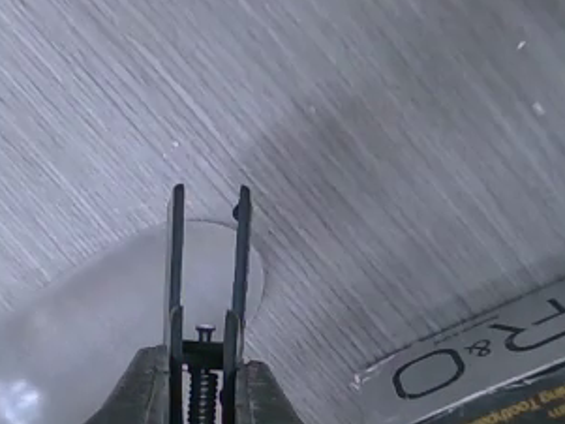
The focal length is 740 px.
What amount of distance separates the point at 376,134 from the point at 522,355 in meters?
0.087

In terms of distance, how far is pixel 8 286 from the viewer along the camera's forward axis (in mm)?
271

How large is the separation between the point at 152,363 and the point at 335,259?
13.9cm

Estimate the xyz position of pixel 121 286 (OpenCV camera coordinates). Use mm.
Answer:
(-60, 28, 269)

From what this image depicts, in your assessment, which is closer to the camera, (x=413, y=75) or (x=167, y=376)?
(x=167, y=376)

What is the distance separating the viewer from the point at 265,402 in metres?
0.112

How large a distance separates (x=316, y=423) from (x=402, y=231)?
0.079m

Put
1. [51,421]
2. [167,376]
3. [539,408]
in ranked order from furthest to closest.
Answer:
1. [51,421]
2. [539,408]
3. [167,376]

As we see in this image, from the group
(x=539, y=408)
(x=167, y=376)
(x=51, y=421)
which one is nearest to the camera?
(x=167, y=376)

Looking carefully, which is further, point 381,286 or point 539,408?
point 381,286

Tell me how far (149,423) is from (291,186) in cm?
16.8

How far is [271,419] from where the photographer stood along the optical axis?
0.104 m

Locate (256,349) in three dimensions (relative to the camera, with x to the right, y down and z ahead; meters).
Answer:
(-0.010, 0.052, 0.272)

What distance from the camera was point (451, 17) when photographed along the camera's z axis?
253 millimetres

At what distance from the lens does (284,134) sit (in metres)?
0.260

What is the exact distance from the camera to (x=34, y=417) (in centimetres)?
24.5

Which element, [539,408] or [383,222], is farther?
[383,222]

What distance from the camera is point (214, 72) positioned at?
257 millimetres

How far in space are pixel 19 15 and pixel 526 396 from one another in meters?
0.209

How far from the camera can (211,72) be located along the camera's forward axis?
257 mm

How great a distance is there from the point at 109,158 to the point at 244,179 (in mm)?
49

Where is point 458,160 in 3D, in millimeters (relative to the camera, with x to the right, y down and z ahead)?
(60, -17, 260)

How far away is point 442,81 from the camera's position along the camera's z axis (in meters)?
0.256
